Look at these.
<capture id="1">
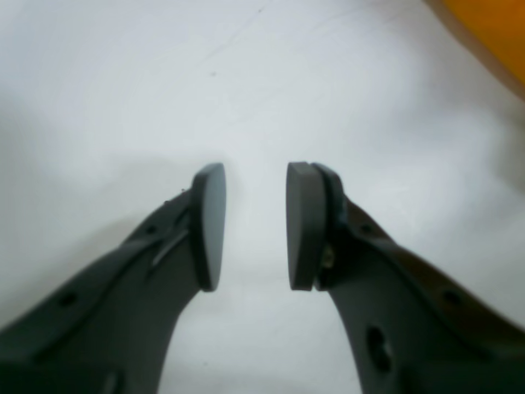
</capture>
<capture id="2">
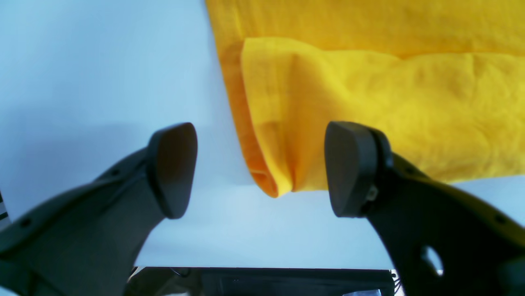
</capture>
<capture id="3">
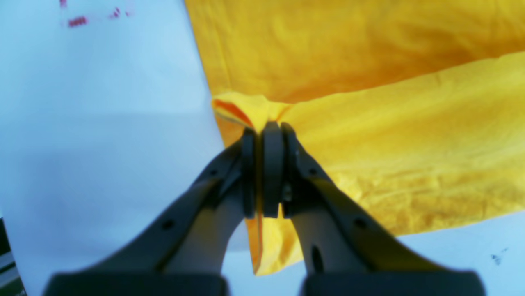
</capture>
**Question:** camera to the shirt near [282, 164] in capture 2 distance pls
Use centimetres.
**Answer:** Roughly 16.5 centimeters.

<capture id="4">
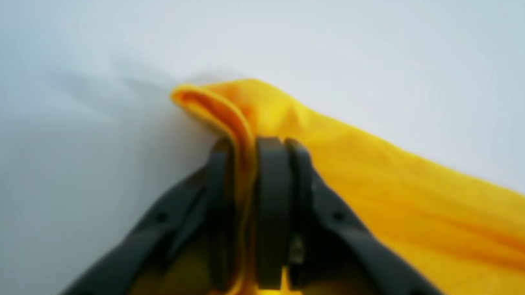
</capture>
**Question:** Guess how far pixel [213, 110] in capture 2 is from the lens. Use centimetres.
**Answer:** Roughly 17.2 centimeters.

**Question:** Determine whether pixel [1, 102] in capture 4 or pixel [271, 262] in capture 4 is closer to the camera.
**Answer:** Pixel [271, 262] in capture 4.

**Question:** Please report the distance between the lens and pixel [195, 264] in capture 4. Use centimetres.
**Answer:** Roughly 8.8 centimeters.

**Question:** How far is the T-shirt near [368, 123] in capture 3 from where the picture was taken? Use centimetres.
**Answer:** Roughly 16.8 centimeters.

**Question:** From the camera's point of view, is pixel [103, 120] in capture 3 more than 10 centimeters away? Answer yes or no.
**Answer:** Yes.

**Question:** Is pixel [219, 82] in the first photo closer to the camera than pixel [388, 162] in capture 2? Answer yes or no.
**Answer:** No.

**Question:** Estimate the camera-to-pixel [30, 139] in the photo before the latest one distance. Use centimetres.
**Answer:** Roughly 24.8 centimeters.

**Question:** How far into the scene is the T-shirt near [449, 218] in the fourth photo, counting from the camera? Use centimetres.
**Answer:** Roughly 14.6 centimeters.

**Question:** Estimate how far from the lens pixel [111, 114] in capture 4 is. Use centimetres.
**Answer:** Roughly 13.5 centimeters.

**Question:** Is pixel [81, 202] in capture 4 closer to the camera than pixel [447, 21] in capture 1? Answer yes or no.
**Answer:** Yes.

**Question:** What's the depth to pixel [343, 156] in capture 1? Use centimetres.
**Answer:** Roughly 16.3 centimeters.

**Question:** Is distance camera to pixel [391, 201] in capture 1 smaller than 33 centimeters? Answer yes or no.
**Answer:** Yes.

